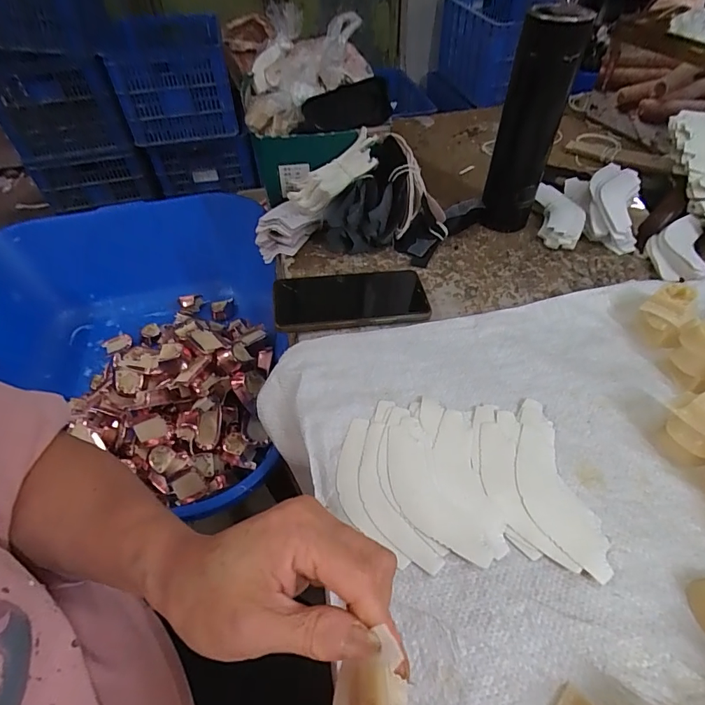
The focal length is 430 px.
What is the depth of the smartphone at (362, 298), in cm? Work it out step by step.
Edge pixels: (273, 307), (426, 295)
Actual span parallel to the image plane ≈ 16.6 cm
Span in pixels = sqrt((426 - 273)^2 + (307 - 295)^2) = 153 px
Distance = focal length * actual span / span in pixels = 430 * 16.6 / 153 = 46.7 cm
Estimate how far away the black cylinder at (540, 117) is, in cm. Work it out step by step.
Edge pixels: (566, 4), (490, 228)
Actual span parallel to the image plane ≈ 27.6 cm
Span in pixels = sqrt((566 - 490)^2 + (228 - 4)^2) = 237 px
Distance = focal length * actual span / span in pixels = 430 * 27.6 / 237 = 50.1 cm
